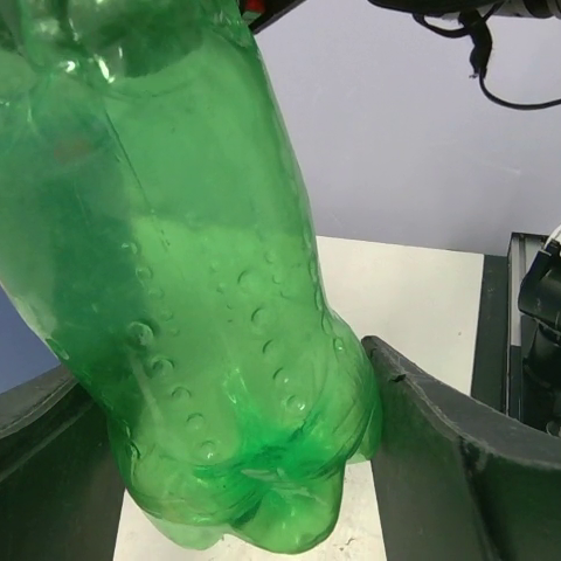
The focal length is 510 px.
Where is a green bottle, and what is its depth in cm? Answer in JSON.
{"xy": [88, 113], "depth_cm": 7.5}
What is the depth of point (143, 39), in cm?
7.5
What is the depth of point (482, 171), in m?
0.723
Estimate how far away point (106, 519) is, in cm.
11.5
